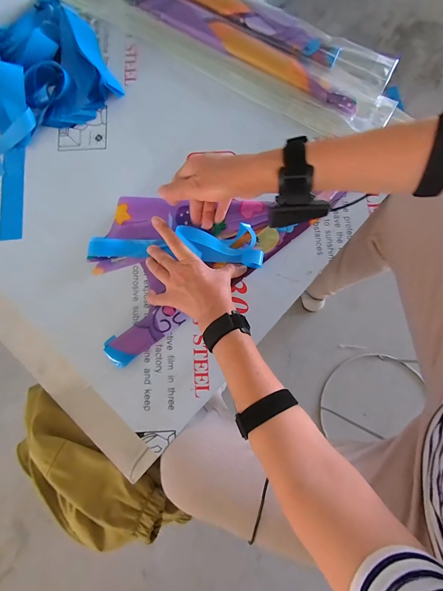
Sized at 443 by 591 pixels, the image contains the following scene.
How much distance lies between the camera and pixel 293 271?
1.543 ft

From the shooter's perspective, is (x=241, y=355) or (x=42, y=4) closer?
(x=241, y=355)

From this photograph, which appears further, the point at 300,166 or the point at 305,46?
the point at 305,46

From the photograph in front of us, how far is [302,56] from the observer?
535 millimetres

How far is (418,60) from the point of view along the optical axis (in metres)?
1.082

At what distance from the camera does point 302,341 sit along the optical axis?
0.918 m

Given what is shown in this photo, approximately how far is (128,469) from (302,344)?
2.132 ft

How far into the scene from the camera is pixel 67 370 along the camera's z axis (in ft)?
1.430

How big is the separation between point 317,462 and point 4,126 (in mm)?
709

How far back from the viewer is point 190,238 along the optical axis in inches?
18.43

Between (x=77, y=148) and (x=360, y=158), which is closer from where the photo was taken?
(x=360, y=158)

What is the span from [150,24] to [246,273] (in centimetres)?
54.6

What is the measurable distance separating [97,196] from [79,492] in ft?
1.599

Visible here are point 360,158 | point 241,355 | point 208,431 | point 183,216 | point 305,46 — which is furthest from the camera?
point 305,46

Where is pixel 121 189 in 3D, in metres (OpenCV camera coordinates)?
(-0.182, -0.192, 0.511)

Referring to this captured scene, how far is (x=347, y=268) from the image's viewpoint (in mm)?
716

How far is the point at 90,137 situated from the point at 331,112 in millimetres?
449

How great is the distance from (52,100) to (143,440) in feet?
2.024

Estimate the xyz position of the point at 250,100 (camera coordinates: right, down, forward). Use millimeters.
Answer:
(56, -373, 536)

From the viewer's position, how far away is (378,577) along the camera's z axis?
175mm

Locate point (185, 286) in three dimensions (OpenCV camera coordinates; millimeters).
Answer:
(-51, -13, 398)

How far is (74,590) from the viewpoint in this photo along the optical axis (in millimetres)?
762

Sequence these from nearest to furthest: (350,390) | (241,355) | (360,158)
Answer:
(360,158) → (241,355) → (350,390)
